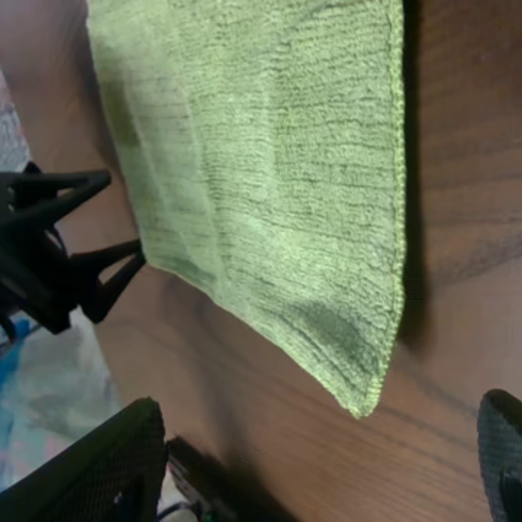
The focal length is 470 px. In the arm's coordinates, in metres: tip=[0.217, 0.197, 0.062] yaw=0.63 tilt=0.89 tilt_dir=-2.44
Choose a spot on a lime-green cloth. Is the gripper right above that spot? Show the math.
Lime-green cloth: pixel (253, 84)
Spot straight below the gripper: (517, 302)
Gap right in the image ≈ -0.135 m
Gap up in the image ≈ 0.046 m
Image right, in the arm's axes = (cos(yaw), sin(yaw)) = (cos(0.63), sin(0.63)) = (0.808, 0.589)
Image up, in the arm's axes = (-sin(yaw), cos(yaw)) = (-0.589, 0.808)
Move = gap right * image right + gap up * image up = -0.135 * (0.808, 0.589) + 0.046 * (-0.589, 0.808) = (-0.136, -0.042) m
New position = tip + move = (0.217, 0.197) + (-0.136, -0.042) = (0.081, 0.155) m
Length of the move = sqrt((-0.136)^2 + (-0.042)^2) = 0.142 m
Lined up (within 0.02 m)? 0.142 >= 0.02, so no
